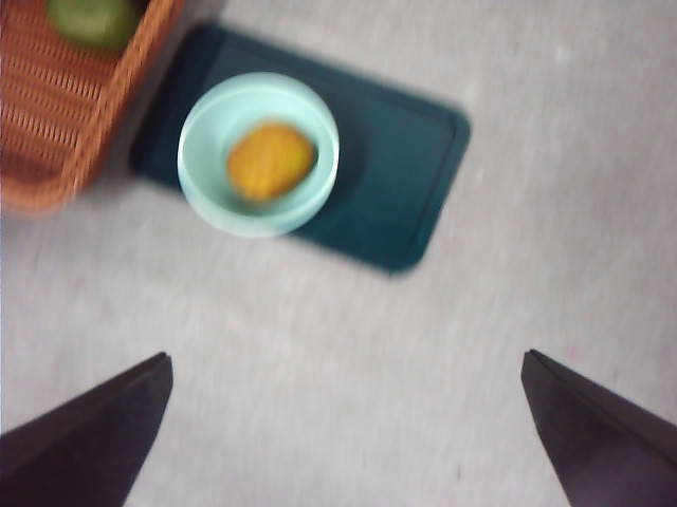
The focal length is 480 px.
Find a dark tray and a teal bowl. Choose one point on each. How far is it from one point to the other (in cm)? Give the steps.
Dark tray: at (403, 142), depth ≈ 41.4 cm
Teal bowl: at (245, 100), depth ≈ 37.6 cm
Offset across the image ≈ 13.1 cm
Depth offset = 41.4 − 37.6 = 3.8 cm
Distance = √(offset across the image² + depth offset²) = √(13.1² + 3.8²) = 13.6 cm
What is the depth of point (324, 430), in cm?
38.2
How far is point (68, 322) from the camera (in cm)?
39.7
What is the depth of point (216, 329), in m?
0.40
